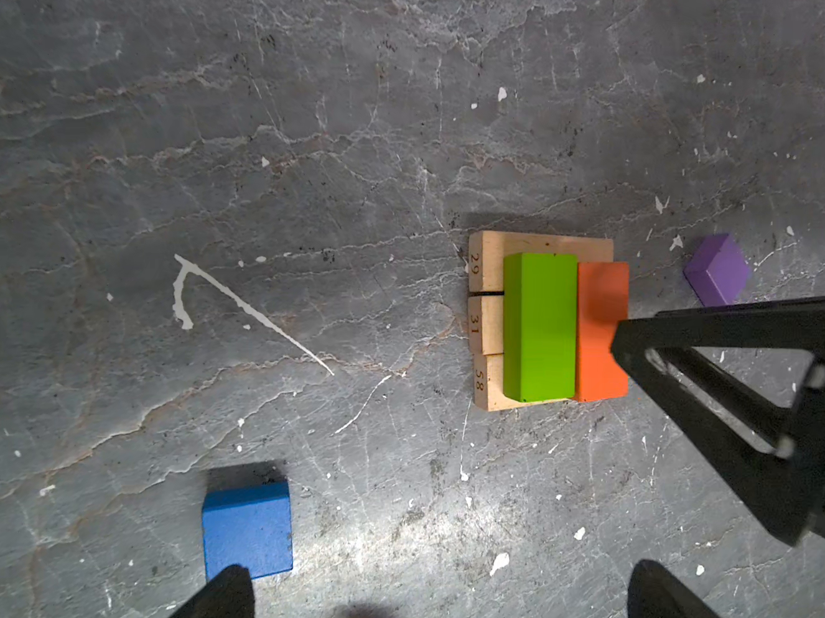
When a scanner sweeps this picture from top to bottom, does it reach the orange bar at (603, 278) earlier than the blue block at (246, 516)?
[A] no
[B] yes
[B]

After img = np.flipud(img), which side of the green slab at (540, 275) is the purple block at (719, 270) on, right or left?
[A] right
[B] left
[A]

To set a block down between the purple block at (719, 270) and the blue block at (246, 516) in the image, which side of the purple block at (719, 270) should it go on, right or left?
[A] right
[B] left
[B]

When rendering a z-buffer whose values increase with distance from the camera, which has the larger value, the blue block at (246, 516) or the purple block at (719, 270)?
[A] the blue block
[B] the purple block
[B]

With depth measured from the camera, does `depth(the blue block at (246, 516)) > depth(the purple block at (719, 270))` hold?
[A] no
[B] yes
[A]

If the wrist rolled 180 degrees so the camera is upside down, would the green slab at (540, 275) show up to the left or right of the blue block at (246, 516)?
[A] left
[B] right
[A]

